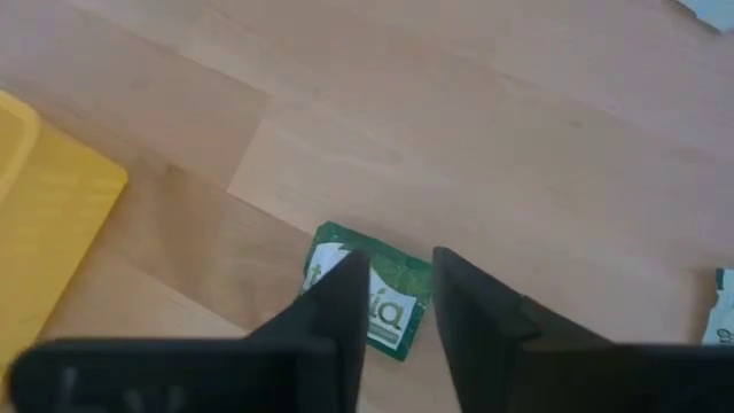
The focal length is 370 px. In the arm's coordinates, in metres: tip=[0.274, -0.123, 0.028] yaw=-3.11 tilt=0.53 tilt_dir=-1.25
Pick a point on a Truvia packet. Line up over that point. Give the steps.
Truvia packet: at (398, 271)
Spot straight below the gripper: (408, 266)
Error right in the image ≈ -0.003 m
Error up in the image ≈ -0.002 m
Image right, in the arm's axes = (cos(yaw), sin(yaw)) = (cos(-3.11), sin(-3.11)) = (-1.000, -0.032)
Image up, in the arm's axes = (-sin(yaw), cos(yaw)) = (0.032, -1.000)
Move = error right × image right + error up × image up = -0.003 × (-1.000, -0.032) + (-0.002) × (0.032, -1.000) = (0.003, 0.002) m
Goal = tip + move = (0.274, -0.123) + (0.003, 0.002) = (0.277, -0.121) m
Length of the move = √(0.003² + 0.002²) = 0.004 m
Already lined up (within 0.02 m)? 0.004 < 0.02, so yes
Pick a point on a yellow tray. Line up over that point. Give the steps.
Yellow tray: at (62, 184)
Spot straight below the gripper: (408, 266)
Error right in the image ≈ -0.118 m
Error up in the image ≈ 0.029 m
Image right, in the arm's axes = (cos(yaw), sin(yaw)) = (cos(-3.11), sin(-3.11)) = (-1.000, -0.032)
Image up, in the arm's axes = (-sin(yaw), cos(yaw)) = (0.032, -1.000)
Move = error right × image right + error up × image up = -0.118 × (-1.000, -0.032) + 0.029 × (0.032, -1.000) = (0.119, -0.025) m
Goal = tip + move = (0.274, -0.123) + (0.119, -0.025) = (0.393, -0.148) m
Length of the move = √(0.119² + (-0.025)²) = 0.122 m
Already lined up (within 0.02 m)? 0.122 ≥ 0.02, so no
